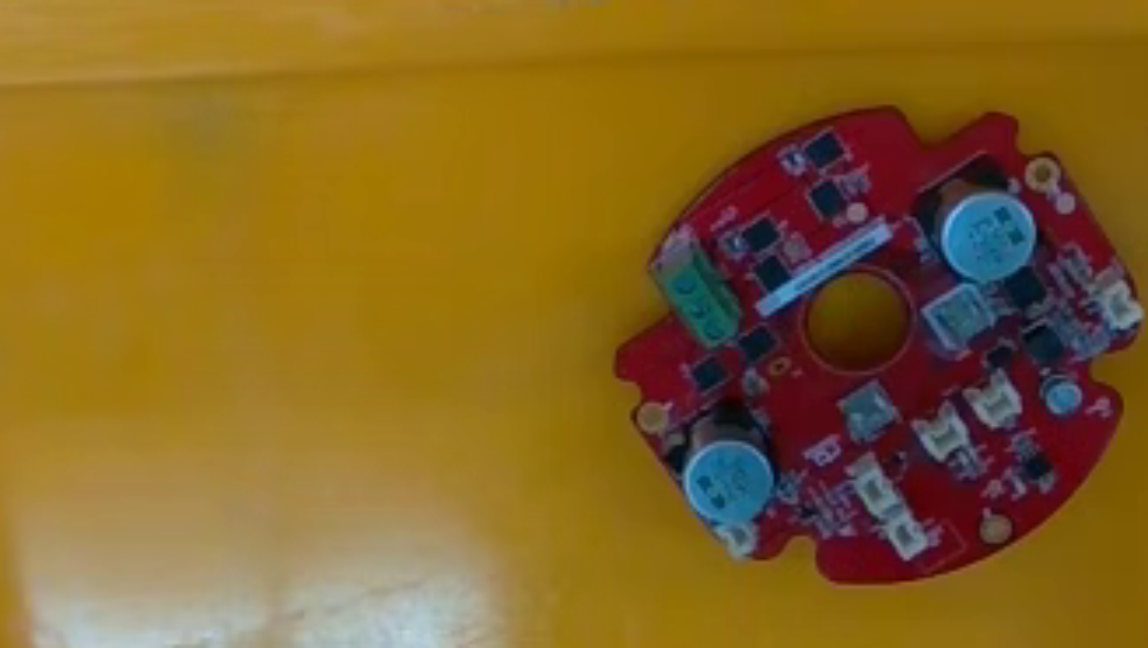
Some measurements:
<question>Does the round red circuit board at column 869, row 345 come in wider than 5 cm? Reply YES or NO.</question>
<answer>YES</answer>
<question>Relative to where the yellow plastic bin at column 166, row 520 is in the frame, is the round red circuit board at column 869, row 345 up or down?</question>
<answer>up</answer>
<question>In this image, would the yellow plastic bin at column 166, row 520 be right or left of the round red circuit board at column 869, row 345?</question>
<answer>left</answer>
